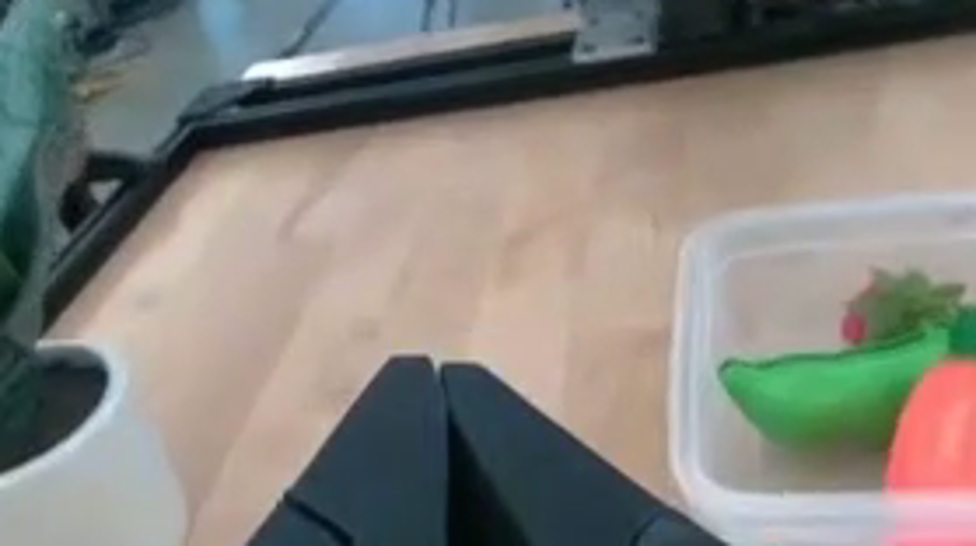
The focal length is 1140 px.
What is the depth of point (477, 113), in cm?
78.0
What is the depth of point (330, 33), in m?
3.923
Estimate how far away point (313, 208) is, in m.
0.715
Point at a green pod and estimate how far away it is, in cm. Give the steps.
Position in the image: (820, 400)
Endpoints: (832, 351), (848, 447)
Size in the image = √((848 - 832)² + (447 - 351)²) = 97 px
True size ≈ 3.3 cm
Depth = focal length · true size / size in the image = 1140 · 3.3 / 97 = 38.8 cm
